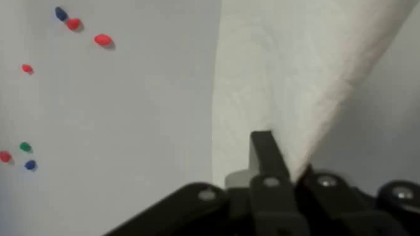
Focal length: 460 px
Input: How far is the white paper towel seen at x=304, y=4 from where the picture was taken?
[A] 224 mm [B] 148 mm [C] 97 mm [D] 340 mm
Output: B
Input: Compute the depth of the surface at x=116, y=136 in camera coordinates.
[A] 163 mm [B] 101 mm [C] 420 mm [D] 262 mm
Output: D
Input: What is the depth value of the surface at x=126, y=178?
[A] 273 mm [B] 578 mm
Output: A
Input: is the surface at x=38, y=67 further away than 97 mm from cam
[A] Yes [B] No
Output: A
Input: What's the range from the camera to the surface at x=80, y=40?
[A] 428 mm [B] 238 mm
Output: B
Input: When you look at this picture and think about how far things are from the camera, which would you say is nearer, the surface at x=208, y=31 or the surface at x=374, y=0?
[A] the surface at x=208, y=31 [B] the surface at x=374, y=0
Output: B
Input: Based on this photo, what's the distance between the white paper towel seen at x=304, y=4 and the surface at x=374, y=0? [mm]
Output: 21 mm
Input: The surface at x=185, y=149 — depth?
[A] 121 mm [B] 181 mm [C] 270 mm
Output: C
